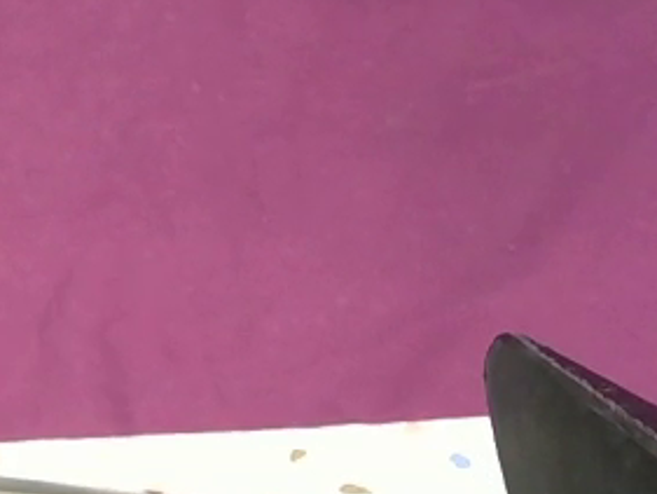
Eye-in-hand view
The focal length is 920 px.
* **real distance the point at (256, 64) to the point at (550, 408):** 13.8 cm.
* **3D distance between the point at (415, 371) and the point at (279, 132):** 9.1 cm.
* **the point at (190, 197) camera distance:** 26.2 cm.
